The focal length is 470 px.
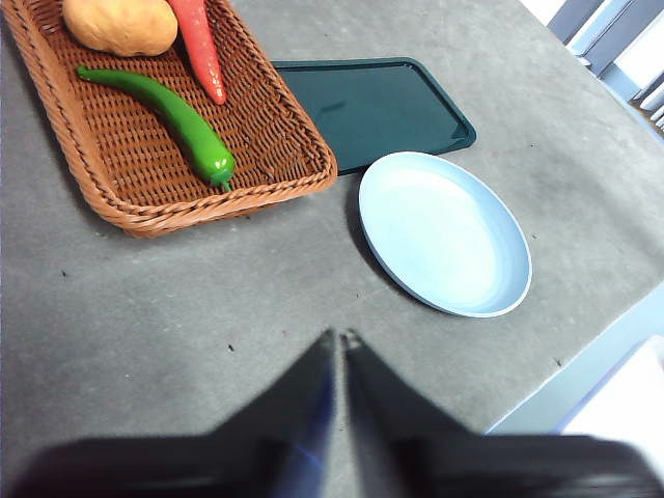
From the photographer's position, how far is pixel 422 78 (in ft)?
2.144

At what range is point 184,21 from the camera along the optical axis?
1.431ft

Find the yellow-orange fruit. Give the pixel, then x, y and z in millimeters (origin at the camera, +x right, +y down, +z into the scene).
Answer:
(119,25), at (-185, -189, 398)

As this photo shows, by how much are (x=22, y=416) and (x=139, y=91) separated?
26.2 cm

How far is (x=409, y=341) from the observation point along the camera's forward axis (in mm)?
406

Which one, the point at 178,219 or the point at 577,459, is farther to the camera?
the point at 178,219

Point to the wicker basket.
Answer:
(126, 202)

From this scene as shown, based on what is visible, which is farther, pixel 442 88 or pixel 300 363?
pixel 442 88

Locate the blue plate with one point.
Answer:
(445, 233)

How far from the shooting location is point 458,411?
387mm

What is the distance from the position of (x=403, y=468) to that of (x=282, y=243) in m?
0.350

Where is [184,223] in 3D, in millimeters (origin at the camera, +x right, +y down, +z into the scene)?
(-103, -17, 313)

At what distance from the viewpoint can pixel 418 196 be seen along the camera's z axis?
51.3 cm

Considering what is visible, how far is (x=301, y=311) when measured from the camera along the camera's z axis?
1.243ft

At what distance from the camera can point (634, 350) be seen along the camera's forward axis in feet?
1.708

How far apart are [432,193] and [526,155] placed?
0.219 m

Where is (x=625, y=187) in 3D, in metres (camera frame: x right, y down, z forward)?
(0.436, -0.096, 0.724)

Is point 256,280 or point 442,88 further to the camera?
point 442,88

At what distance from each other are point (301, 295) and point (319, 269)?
3.2 cm

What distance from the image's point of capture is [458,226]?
1.684 feet
